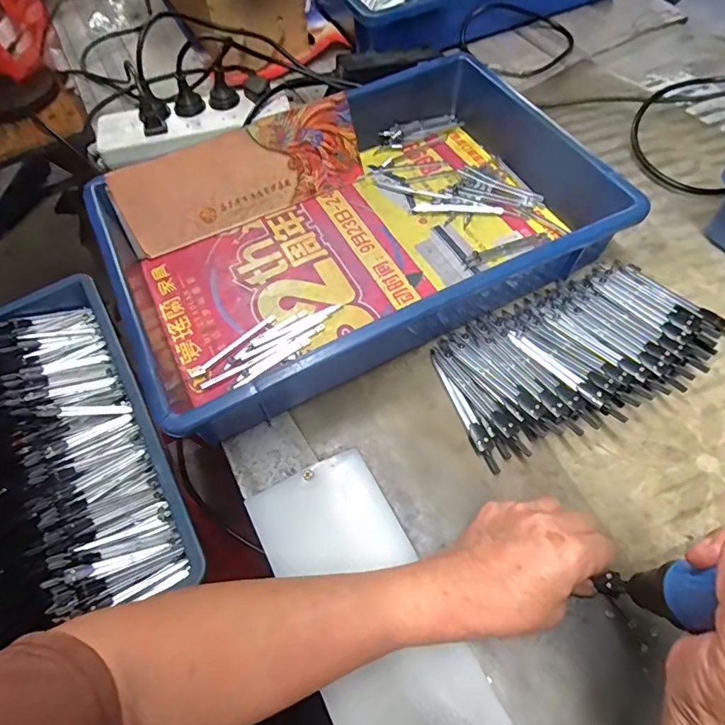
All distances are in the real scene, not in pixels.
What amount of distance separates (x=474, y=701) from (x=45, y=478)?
1.444ft

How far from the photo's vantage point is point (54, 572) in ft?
1.370

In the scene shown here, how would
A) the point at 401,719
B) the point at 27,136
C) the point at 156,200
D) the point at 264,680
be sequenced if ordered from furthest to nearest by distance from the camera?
1. the point at 27,136
2. the point at 156,200
3. the point at 401,719
4. the point at 264,680

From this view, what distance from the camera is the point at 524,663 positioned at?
0.970 ft

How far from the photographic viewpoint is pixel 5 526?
0.441 meters

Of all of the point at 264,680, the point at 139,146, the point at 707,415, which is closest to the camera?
the point at 264,680

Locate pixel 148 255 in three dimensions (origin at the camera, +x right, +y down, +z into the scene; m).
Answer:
(-0.212, -0.106, 0.462)

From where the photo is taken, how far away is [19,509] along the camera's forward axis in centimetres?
45.4

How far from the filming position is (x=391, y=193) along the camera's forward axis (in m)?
0.496

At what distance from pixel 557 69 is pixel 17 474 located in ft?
2.541

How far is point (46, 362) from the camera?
54.9 centimetres

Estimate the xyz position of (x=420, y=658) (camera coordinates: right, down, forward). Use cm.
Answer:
(3.6, 18.2, 28.9)

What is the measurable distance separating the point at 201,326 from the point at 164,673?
272mm

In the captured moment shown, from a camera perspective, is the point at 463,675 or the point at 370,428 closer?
the point at 463,675

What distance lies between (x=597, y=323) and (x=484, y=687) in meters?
0.287

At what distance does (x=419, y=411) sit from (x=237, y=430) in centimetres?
14.8

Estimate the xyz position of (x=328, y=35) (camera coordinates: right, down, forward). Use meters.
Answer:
(-0.048, -0.455, 0.650)

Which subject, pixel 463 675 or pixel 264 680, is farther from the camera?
pixel 463 675

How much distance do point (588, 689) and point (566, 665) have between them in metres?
0.017

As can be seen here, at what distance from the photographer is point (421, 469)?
36.5 centimetres

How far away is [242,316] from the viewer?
0.426 meters

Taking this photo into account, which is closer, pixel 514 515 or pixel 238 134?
pixel 514 515

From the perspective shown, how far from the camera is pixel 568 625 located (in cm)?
30.7
